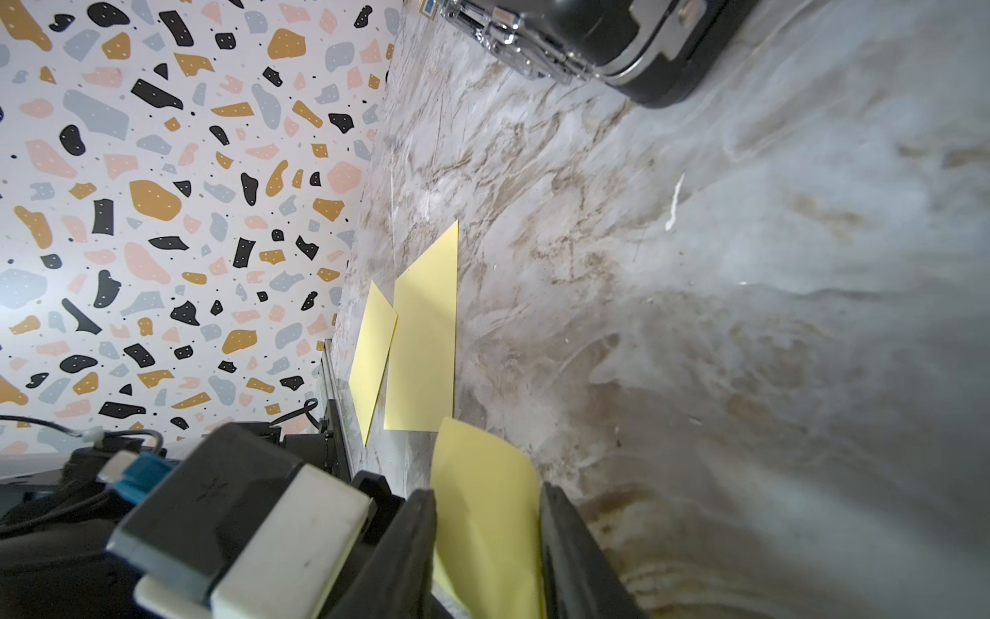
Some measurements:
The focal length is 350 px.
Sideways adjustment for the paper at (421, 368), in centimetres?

From here, 5.7 cm to the left.

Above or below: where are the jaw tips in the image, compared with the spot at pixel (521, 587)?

In the image, the jaw tips are above the spot at pixel (521, 587).

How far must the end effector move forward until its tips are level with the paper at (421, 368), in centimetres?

Looks like 17.0 cm.

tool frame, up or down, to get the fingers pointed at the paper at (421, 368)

Go down.

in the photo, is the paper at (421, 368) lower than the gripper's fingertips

No.

